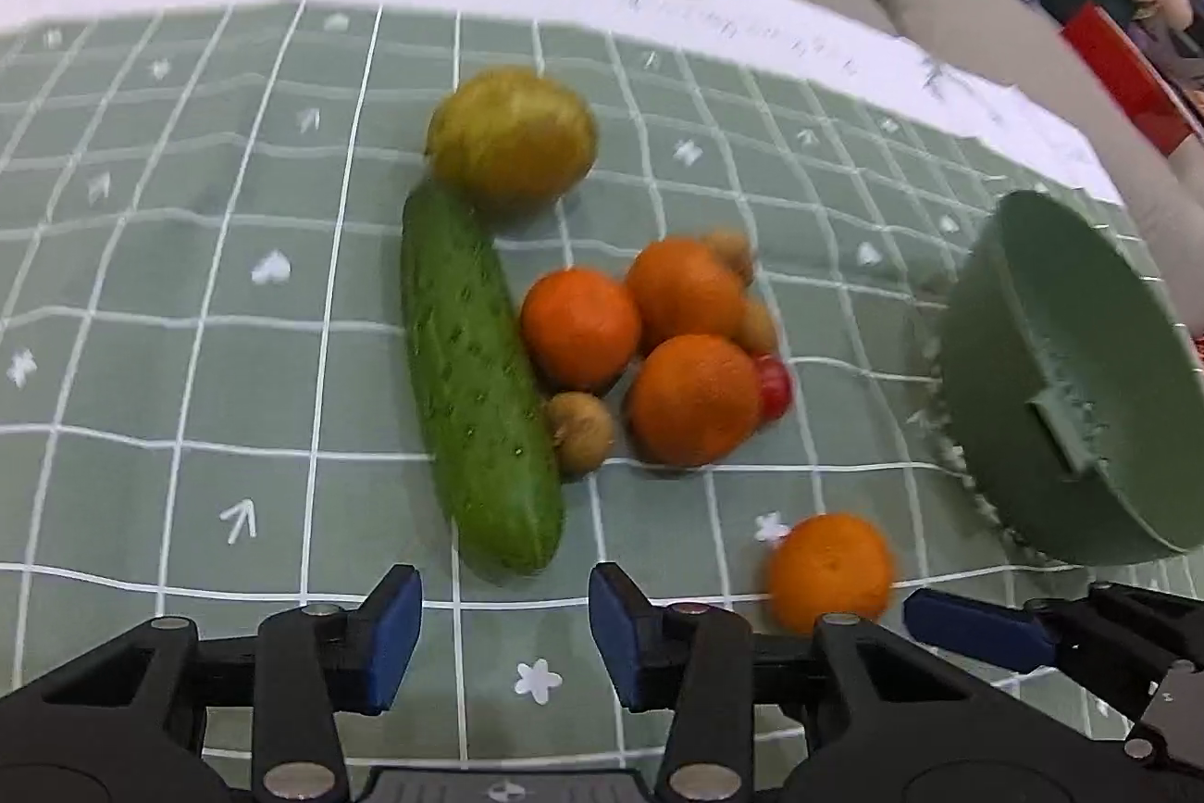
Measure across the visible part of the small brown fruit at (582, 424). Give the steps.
True span ≈ 2.7 cm
Edges: (573, 390), (594, 471)
Apparent span = sqrt((594 - 573)^2 + (471 - 390)^2) = 84 px
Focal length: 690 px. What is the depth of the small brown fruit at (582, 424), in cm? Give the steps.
Depth = focal length * true span / apparent span = 690 * 2.7 / 84 = 22.2 cm
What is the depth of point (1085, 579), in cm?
25.1
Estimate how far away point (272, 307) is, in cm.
24.5
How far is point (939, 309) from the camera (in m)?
0.316
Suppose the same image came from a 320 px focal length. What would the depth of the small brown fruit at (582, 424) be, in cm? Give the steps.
Depth = focal length * true span / apparent span = 320 * 2.7 / 84 = 10.3 cm
